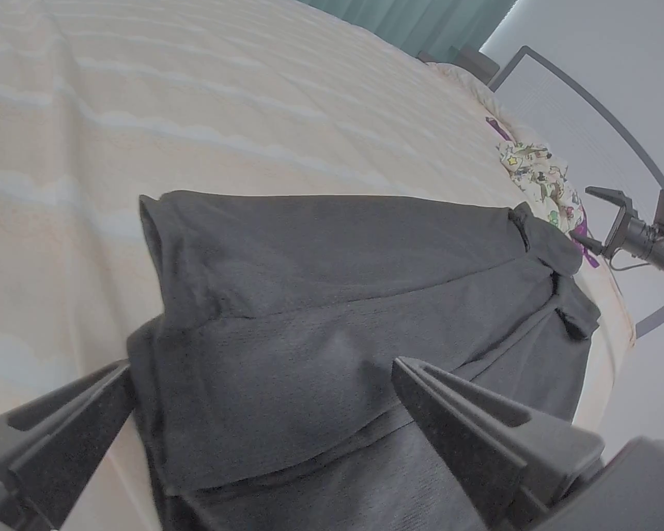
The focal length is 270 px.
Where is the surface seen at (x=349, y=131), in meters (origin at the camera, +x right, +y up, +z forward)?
(0.021, 0.129, 0.245)

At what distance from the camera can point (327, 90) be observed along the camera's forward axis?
0.914ft

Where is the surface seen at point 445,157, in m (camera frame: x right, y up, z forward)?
(0.165, 0.146, 0.358)

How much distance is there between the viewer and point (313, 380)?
3.97 inches

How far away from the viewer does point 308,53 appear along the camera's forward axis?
0.34 metres

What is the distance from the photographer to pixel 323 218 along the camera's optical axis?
0.496 ft

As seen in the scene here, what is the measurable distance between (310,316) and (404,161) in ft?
0.72

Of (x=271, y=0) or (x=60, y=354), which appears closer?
(x=60, y=354)

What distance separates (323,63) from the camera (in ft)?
1.10

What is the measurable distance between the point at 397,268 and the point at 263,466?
11.9 centimetres

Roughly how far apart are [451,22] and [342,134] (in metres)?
1.85

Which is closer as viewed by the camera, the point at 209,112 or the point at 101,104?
the point at 101,104

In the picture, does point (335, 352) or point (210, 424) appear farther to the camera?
point (335, 352)

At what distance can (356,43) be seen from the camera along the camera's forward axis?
0.60 m

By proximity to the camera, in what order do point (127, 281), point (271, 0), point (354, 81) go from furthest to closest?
point (271, 0) > point (354, 81) > point (127, 281)

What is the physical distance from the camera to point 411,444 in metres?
0.11

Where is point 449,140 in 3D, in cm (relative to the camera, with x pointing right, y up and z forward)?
(21.2, 20.7, 42.8)

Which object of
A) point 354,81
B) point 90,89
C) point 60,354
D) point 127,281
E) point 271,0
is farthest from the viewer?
point 271,0

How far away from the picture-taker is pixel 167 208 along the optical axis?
0.10m

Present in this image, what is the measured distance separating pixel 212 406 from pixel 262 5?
77.4 cm

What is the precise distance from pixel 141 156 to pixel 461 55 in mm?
2064

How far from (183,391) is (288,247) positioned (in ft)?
0.26

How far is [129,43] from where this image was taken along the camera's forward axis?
0.15m
